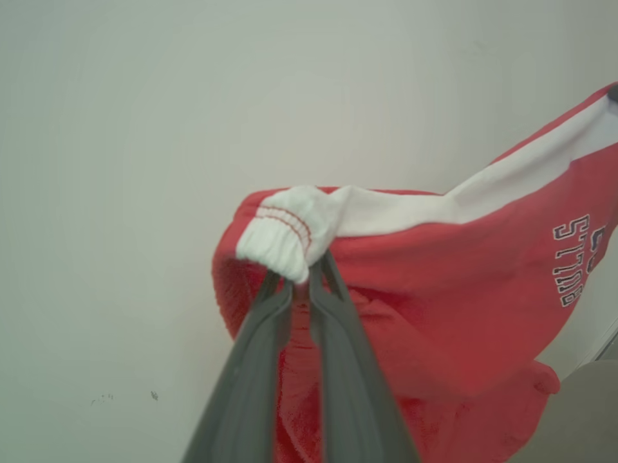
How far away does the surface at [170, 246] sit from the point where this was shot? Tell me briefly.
The camera is separated from the surface at [170, 246] by 9.9 in.
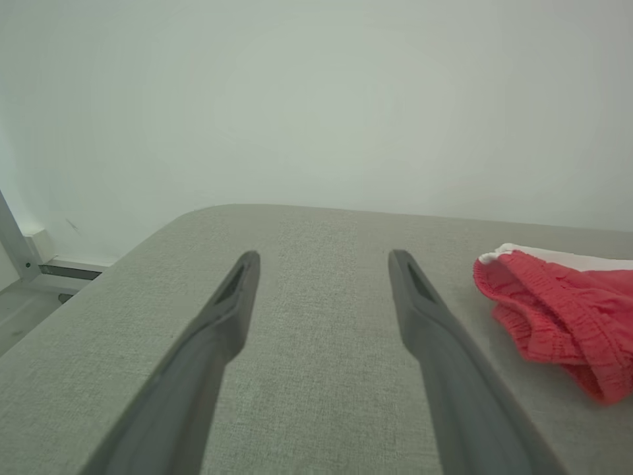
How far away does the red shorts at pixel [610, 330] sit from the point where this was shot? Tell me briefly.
The camera is separated from the red shorts at pixel [610, 330] by 7.5 in.
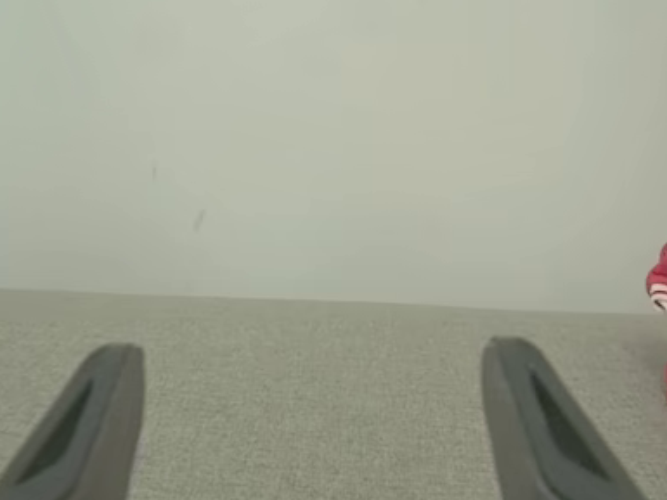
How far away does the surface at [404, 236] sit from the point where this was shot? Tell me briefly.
The camera is separated from the surface at [404, 236] by 25.9 in.
